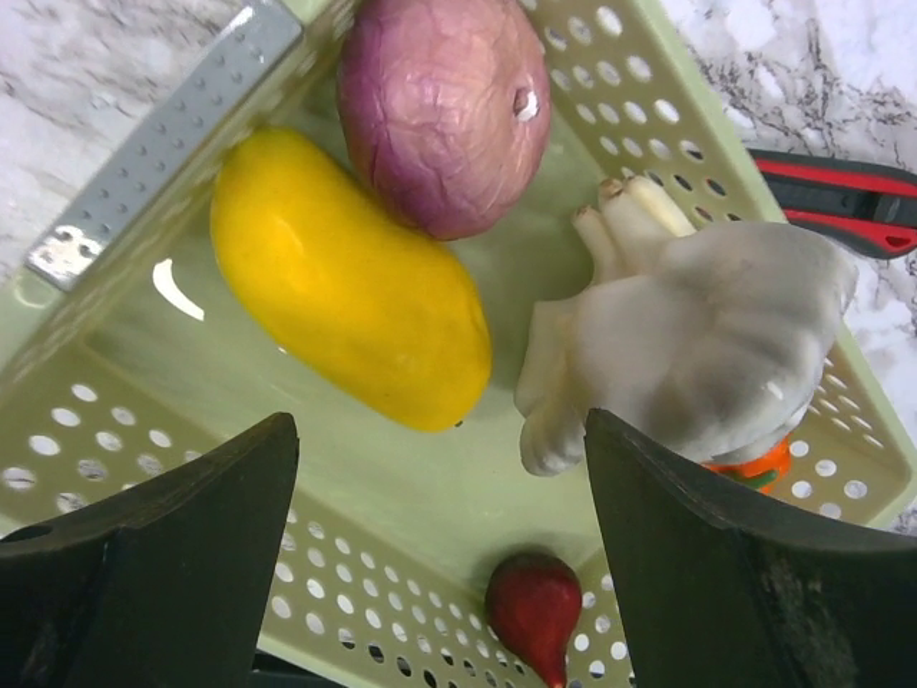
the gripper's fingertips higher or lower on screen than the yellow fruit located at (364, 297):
lower
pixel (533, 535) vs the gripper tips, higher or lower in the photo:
lower
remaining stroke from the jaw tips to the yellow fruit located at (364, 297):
42 mm
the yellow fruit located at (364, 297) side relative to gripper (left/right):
left
